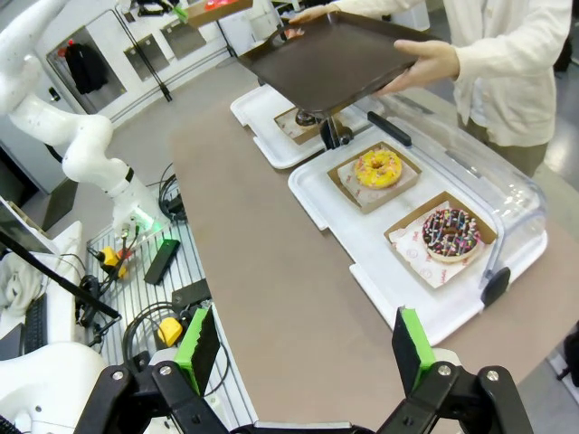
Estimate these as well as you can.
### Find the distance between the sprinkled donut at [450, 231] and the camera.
472 millimeters

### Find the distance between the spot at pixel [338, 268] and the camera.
553 millimeters

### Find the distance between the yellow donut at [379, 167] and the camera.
623 millimeters

